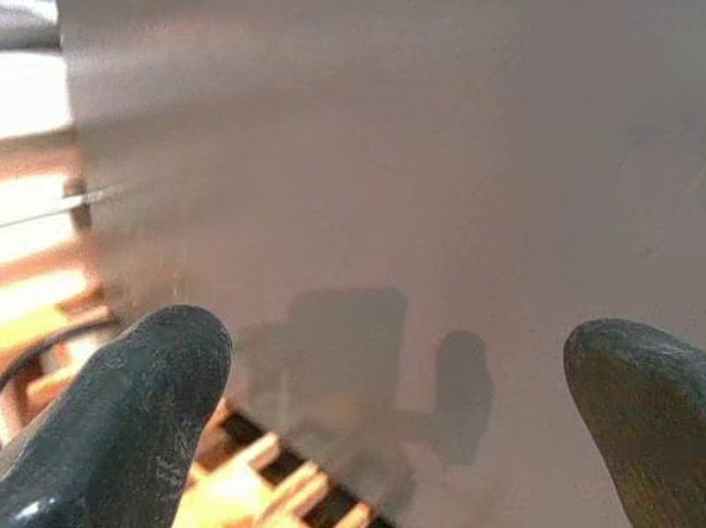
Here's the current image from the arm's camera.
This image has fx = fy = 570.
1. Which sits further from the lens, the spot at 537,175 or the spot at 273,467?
the spot at 273,467
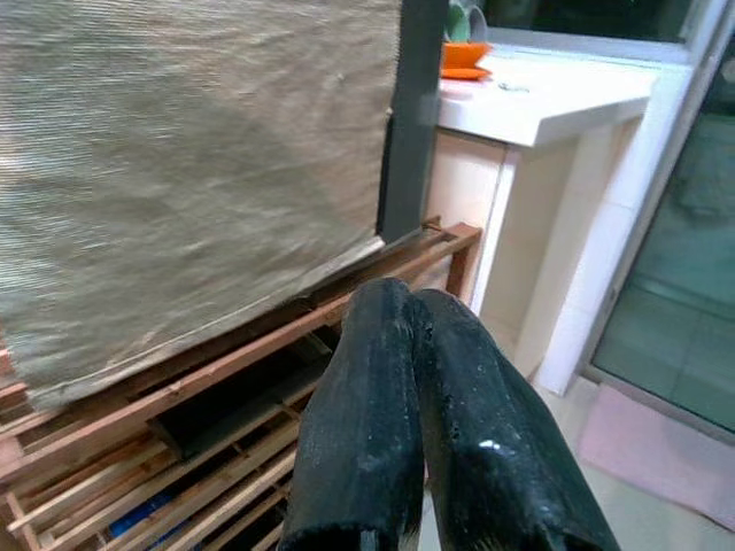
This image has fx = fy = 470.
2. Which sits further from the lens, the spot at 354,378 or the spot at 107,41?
the spot at 107,41
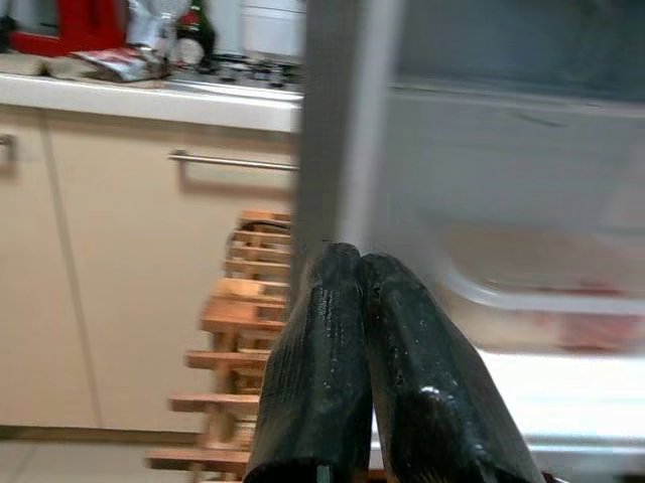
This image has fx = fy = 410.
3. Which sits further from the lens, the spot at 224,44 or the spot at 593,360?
the spot at 224,44
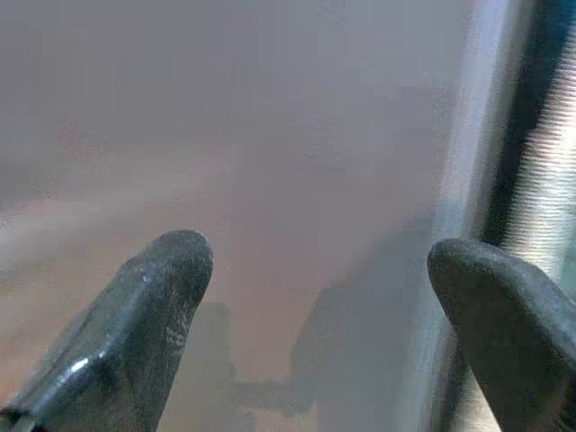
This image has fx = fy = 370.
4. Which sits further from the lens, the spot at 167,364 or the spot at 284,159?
the spot at 284,159
